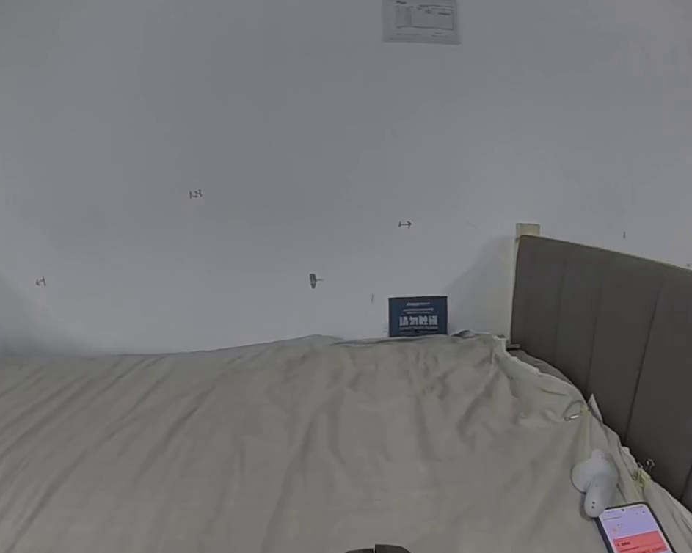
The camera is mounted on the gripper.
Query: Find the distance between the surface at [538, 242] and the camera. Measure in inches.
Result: 37.9
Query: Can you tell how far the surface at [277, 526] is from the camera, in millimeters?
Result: 441
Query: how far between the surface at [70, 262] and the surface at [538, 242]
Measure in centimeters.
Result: 141.7
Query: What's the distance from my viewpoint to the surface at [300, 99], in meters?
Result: 1.156
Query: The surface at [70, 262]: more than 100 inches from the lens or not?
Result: No
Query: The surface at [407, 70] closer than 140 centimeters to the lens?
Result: Yes
